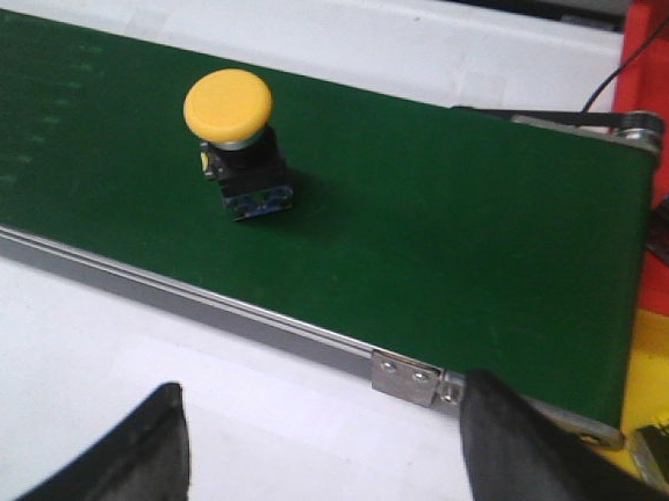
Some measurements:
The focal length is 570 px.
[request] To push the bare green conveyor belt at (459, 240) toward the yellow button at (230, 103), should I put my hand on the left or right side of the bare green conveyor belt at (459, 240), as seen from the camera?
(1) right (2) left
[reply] (1) right
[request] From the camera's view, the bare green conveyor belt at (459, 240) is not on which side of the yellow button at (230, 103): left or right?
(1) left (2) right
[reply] (1) left
